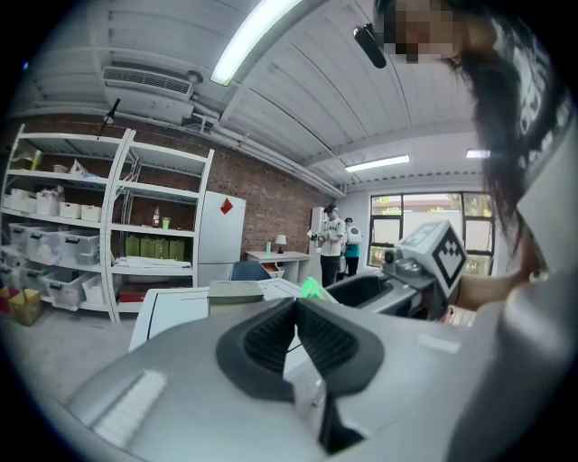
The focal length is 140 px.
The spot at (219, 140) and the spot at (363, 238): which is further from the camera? The spot at (363, 238).
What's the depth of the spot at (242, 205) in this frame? 173 cm.
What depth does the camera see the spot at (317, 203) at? 385 cm.
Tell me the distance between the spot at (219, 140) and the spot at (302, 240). 283 cm.
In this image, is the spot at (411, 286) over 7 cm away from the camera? Yes.
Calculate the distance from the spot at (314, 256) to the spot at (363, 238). 192 cm.
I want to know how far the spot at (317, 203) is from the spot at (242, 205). 257 cm.
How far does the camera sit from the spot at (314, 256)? 304 cm.
